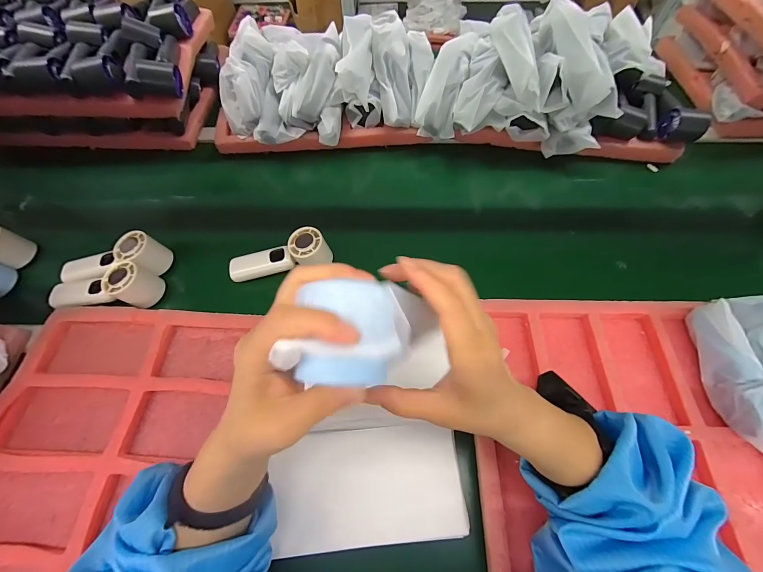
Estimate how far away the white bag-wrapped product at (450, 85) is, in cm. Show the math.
Opposite edges: (462, 34), (436, 140)
Real span ≈ 20.4 cm
Apparent span = √((462 − 436)² + (140 − 34)²) = 109 px
Focal length ≈ 320 px
Depth = focal length × real span ÷ apparent span = 320 × 20.4 ÷ 109 = 59.9 cm
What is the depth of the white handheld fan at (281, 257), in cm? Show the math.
Opposite edges: (228, 264), (327, 243)
Real span ≈ 15.8 cm
Apparent span = √((327 − 228)² + (264 − 243)²) = 101 px
Depth = focal length × real span ÷ apparent span = 320 × 15.8 ÷ 101 = 50.1 cm
